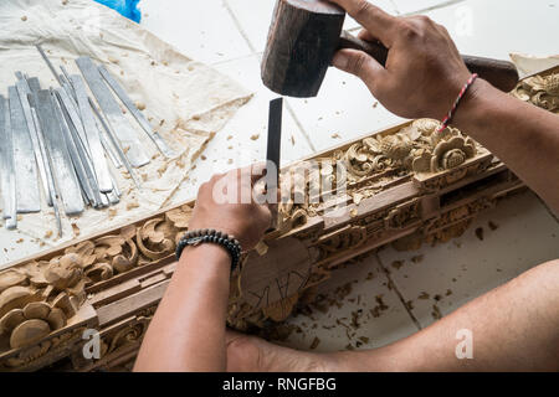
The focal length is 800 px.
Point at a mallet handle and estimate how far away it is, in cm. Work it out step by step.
Position in the image: (473, 63)
Endpoints: (340, 41), (518, 77)
Size in the image = √((518 − 340)² + (77 − 41)²) = 182 px
True size ≈ 21.5 cm
Depth = focal length × true size / size in the image = 800 × 21.5 / 182 = 94.5 cm
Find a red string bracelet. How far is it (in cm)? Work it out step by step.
Position in the image: (456, 103)
Endpoints: (439, 132), (475, 73)
Size in the image = √((475 − 439)² + (132 − 73)²) = 69 px
True size ≈ 7.7 cm
Depth = focal length × true size / size in the image = 800 × 7.7 / 69 = 89.3 cm
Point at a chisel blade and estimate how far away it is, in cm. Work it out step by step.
Position in the image: (34, 135)
Endpoints: (20, 80), (50, 205)
Size in the image = √((50 − 20)² + (205 − 80)²) = 129 px
True size ≈ 18.8 cm
Depth = focal length × true size / size in the image = 800 × 18.8 / 129 = 116.6 cm
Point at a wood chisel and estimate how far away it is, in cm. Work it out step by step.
Position in the image: (49, 171)
Endpoints: (34, 108), (61, 236)
Size in the image = √((61 − 34)² + (236 − 108)²) = 131 px
True size ≈ 17.5 cm
Depth = focal length × true size / size in the image = 800 × 17.5 / 131 = 106.9 cm
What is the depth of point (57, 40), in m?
1.239
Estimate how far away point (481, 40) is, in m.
1.344
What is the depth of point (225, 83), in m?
1.244
